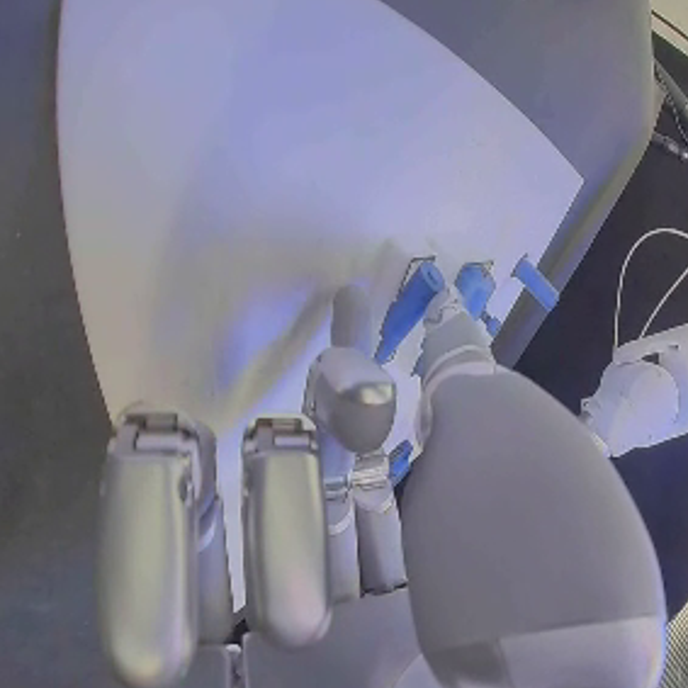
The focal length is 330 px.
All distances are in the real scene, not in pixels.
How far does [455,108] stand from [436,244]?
57mm

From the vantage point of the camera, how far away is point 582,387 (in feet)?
1.989

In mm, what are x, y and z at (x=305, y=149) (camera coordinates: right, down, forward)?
(-12, -44, 90)

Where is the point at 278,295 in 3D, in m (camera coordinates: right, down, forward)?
(-0.023, -0.014, 0.114)

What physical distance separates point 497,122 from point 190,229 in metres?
0.137

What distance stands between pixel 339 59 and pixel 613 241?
744 mm

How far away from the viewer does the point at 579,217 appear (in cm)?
35.2

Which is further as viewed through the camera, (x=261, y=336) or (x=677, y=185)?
(x=677, y=185)

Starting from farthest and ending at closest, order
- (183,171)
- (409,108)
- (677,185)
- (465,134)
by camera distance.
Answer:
(677,185) → (465,134) → (409,108) → (183,171)

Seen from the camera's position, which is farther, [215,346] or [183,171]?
[215,346]

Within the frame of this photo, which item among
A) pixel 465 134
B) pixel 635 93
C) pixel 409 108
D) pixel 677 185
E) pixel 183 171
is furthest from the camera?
pixel 677 185

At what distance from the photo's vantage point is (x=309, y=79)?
78 millimetres

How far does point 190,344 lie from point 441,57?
11.2 cm

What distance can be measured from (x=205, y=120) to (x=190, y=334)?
0.051 metres

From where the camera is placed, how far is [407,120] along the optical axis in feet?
0.343

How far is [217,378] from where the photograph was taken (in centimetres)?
11.6

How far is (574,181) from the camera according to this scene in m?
0.253

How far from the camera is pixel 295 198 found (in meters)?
0.097

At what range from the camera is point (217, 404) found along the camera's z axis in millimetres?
123

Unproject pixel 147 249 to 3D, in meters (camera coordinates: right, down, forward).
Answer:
(-0.050, -0.020, 0.076)

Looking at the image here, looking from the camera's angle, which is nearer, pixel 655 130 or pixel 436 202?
pixel 436 202

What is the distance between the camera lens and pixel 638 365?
0.293 metres

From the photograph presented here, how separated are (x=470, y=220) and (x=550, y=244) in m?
0.234
